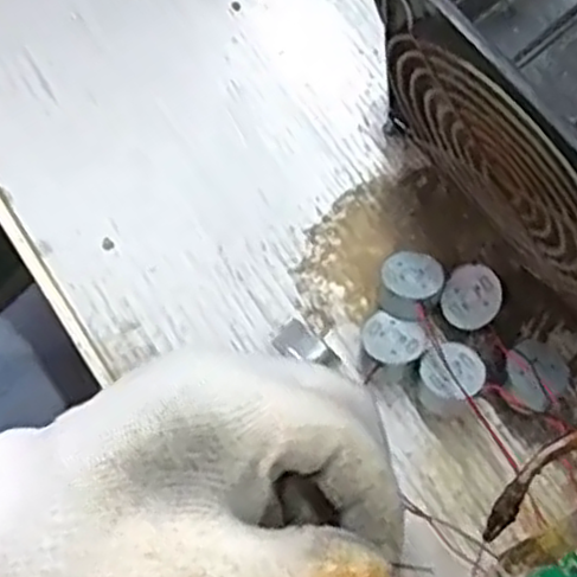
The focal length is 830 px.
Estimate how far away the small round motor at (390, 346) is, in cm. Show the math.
Edges: (372, 315), (372, 379)
Actual size ≈ 2.4 cm
Size in pixels = 379 - 315 = 64 px
Distance = focal length * actual size / size in pixels = 830 * 2.4 / 64 = 31.1 cm
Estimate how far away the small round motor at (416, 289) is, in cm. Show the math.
Edges: (412, 250), (412, 320)
Actual size ≈ 2.6 cm
Size in pixels = 320 - 250 = 70 px
Distance = focal length * actual size / size in pixels = 830 * 2.6 / 70 = 30.8 cm
